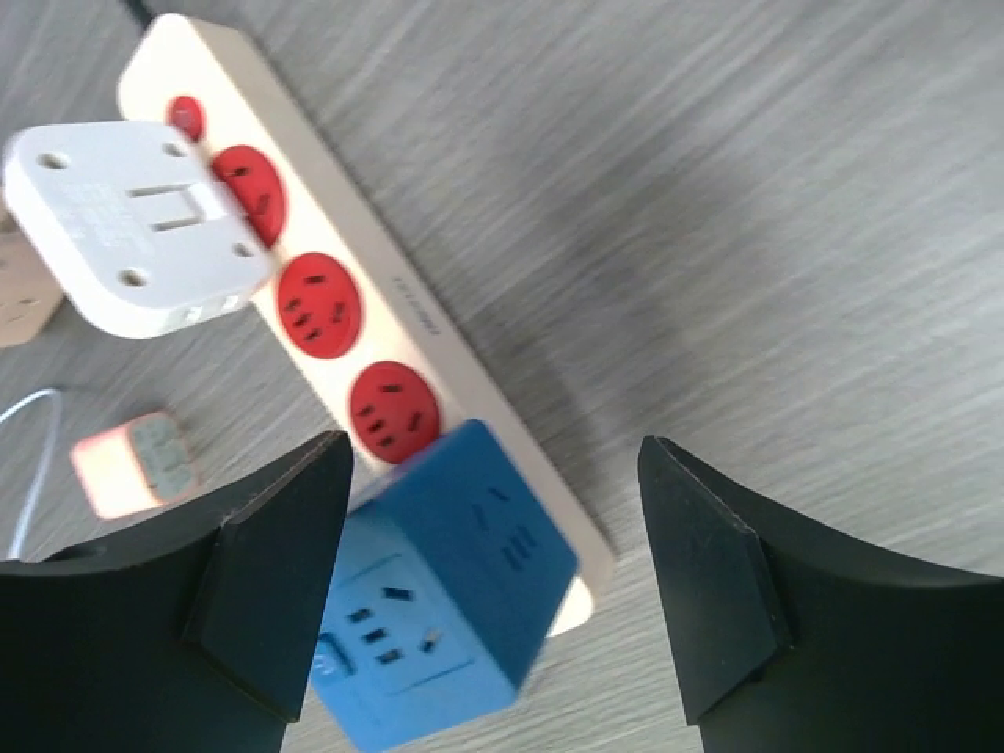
Query: Find the true width of the pink cube at (134, 466). Use millimetres. No need to be exact. Just the number.
Result: 50
Query: What's the distance from my viewpoint to the white adapter at (148, 243) (millimetres)? No need to be exact. Just the number.
Result: 177
Query: I need to know which is nearer the camera, the pink cube at (134, 466) or the plug at (455, 568).
Result: plug
